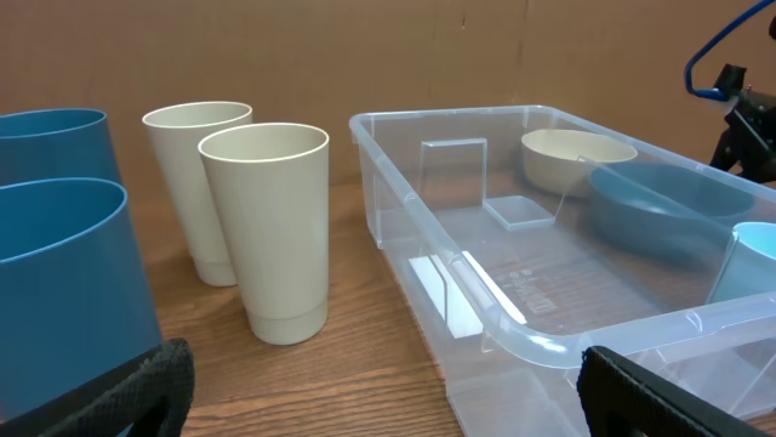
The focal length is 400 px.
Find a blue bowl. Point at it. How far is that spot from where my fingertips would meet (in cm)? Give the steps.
Where the fingertips would meet: pixel (385, 359), depth ≈ 9.5 cm
Blue bowl: pixel (667, 213), depth ≈ 37.4 cm
Forward = object depth - fingertip depth = 37.4 - 9.5 = 27.9 cm
Right of the fingertips ≈ 26.7 cm
Down from the fingertips ≈ -4.0 cm
Distance = √(forward² + right² + down²) = √(27.9² + 26.7² + (-4.0)²) = 38.8 cm
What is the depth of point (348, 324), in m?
0.355
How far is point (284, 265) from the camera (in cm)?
28.9
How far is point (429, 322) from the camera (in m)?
0.315
